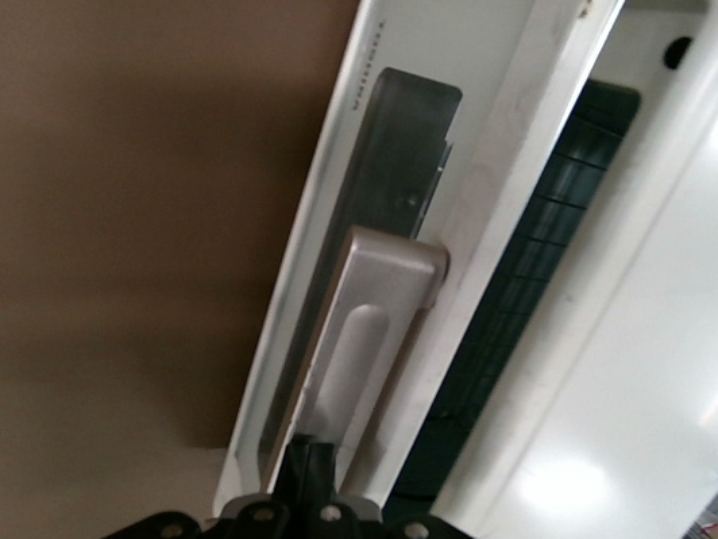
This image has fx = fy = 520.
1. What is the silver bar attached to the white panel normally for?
It is a handle, used to grip the door and open or close it.
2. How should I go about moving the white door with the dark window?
Hold it firmly by its handle and move it slowly, without jerking it.
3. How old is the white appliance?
Can't tell from the photo.
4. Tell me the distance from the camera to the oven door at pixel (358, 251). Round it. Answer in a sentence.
The distance from the camera to the oven door at pixel (358, 251) comes out to 13 centimeters.
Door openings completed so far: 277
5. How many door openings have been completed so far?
277 door openings
